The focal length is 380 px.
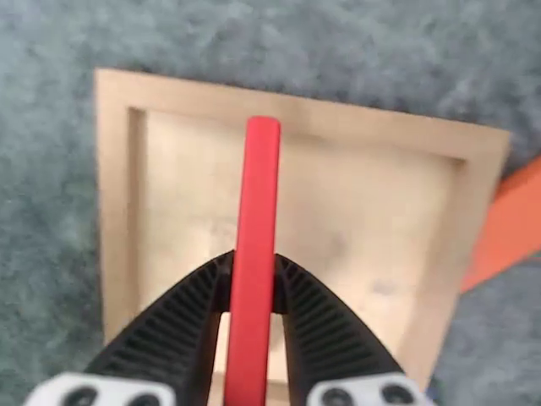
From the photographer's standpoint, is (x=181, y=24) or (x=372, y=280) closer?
(x=181, y=24)

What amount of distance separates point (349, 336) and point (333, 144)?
6.0 cm

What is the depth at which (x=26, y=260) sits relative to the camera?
5.89 inches

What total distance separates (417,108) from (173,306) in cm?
9.3

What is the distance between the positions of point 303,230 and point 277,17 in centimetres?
6.9

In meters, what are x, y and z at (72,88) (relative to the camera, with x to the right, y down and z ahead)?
(-0.064, -0.036, 0.127)

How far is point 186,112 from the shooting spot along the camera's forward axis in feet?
0.387

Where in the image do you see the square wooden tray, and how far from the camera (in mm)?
(113, 194), 128 mm

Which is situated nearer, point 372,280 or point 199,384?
point 199,384

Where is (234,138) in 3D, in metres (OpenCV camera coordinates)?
(-0.010, -0.020, 0.126)

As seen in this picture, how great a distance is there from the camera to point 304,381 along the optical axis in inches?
3.07

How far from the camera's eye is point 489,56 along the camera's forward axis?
11.4cm

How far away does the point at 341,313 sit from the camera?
98 millimetres

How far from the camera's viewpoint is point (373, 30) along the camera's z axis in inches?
4.45

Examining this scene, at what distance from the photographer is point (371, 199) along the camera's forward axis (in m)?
0.130

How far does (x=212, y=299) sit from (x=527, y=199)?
0.103 metres

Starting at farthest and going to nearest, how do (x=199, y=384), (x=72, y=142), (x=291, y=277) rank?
(x=72, y=142), (x=291, y=277), (x=199, y=384)

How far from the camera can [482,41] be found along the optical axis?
0.113 meters
